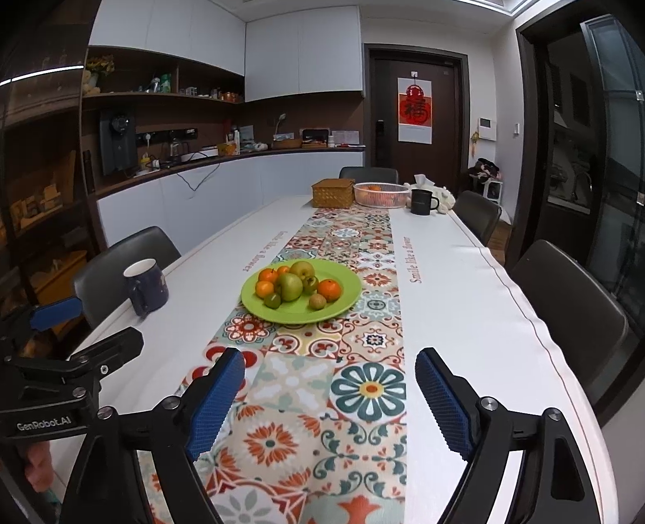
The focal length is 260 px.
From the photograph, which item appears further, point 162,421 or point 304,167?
point 304,167

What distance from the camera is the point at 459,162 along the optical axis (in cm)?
208.9

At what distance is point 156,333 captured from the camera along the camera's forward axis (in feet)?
1.233

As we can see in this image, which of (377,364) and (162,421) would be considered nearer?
(162,421)

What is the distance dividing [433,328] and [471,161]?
226.6 centimetres

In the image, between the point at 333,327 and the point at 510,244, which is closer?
the point at 333,327

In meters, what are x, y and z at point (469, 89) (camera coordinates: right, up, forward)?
(1.314, 1.620, 1.680)

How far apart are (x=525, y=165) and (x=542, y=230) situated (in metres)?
0.517

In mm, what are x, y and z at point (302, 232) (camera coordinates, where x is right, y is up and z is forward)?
(-62, 94, 808)

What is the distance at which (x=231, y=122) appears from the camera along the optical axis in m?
2.211

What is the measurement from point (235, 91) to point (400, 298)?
248.3 cm

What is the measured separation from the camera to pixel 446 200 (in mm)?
1029

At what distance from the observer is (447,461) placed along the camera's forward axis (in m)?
0.179

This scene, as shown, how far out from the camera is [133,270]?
434 millimetres

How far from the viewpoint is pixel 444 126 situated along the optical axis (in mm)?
2057

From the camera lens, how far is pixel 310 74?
1.701m

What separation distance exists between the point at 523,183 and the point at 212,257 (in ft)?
6.690

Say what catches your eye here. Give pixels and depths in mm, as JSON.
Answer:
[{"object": "green plate", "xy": [346, 298], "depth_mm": 431}, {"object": "small brown fruit", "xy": [317, 301], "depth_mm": 415}, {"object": "dark blue mug", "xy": [145, 285], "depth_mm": 409}]
